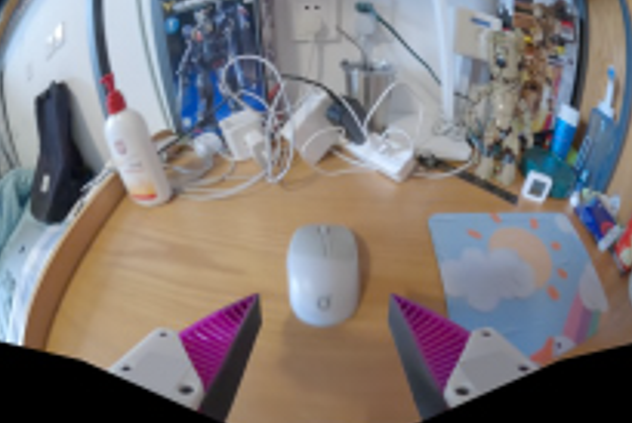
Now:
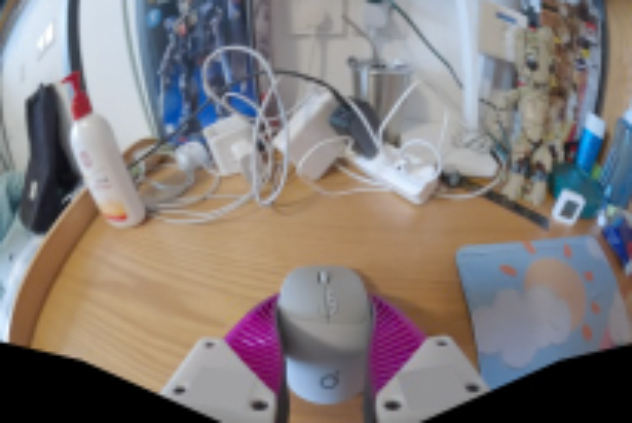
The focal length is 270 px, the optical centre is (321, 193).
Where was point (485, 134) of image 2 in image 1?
[461, 123]
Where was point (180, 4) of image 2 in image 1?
[196, 14]
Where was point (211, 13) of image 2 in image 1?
[224, 23]
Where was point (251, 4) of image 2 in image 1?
[259, 16]
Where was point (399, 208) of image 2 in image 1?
[383, 184]
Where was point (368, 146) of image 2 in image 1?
[357, 134]
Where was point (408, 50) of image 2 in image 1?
[393, 52]
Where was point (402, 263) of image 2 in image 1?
[383, 225]
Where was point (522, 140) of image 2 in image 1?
[491, 128]
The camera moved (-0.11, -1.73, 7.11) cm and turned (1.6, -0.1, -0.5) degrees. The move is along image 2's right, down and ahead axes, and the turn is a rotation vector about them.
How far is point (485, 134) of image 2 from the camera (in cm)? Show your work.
Match in image 1: (461, 123)
Lens distortion: too large to triangulate
Estimated depth ≈ 33.7 cm
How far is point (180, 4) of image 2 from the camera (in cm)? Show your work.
Match in image 1: (196, 14)
Lens distortion: too large to triangulate
Estimated depth ≈ 26.8 cm
